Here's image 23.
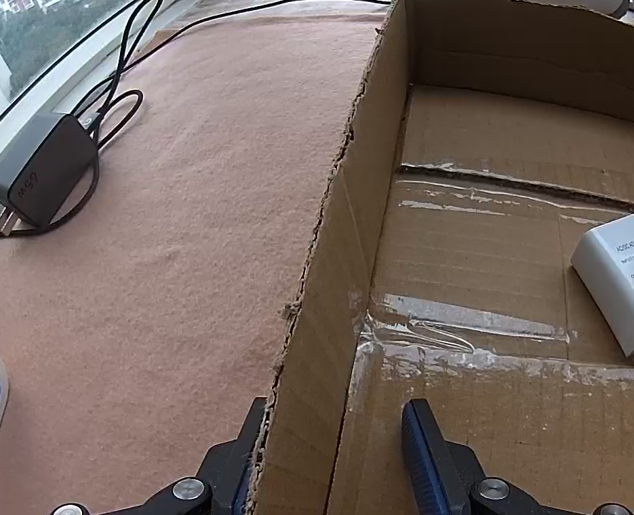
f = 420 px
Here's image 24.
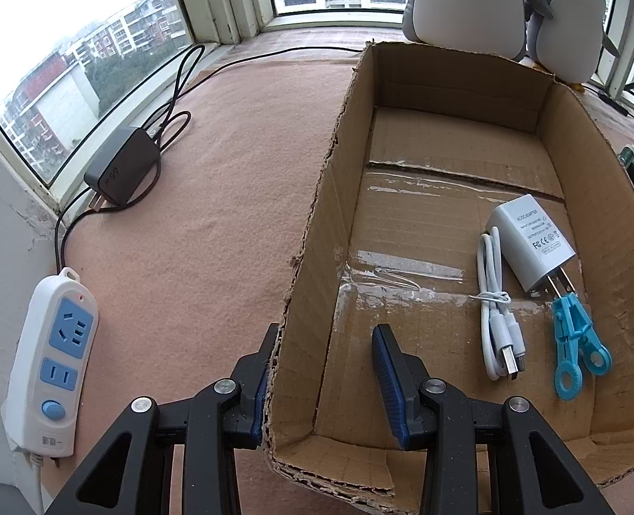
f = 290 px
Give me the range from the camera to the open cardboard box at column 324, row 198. I'd estimate 10.7 centimetres.
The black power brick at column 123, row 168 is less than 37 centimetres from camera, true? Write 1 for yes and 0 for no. 1
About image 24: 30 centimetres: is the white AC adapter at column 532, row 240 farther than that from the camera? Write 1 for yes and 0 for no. 0
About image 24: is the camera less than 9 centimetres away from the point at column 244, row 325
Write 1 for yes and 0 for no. 0
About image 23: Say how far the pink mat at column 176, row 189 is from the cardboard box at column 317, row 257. ~14.3 centimetres
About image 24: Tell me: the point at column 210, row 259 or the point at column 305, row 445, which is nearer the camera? The point at column 305, row 445 sits closer.
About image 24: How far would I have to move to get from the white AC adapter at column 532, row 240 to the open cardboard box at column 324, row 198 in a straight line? About 10.9 centimetres.
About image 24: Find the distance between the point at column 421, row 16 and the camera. 25.3 centimetres from the camera.
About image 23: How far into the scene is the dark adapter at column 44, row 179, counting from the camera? It's about 21.2 centimetres away.
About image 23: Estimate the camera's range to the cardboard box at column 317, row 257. It's roughly 9.8 centimetres from the lens.
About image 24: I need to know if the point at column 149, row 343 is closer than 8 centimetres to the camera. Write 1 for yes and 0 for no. 0
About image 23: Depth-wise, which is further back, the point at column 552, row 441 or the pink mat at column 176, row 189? The farther one is the pink mat at column 176, row 189.
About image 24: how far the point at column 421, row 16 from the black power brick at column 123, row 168 It comes to 38.2 centimetres.
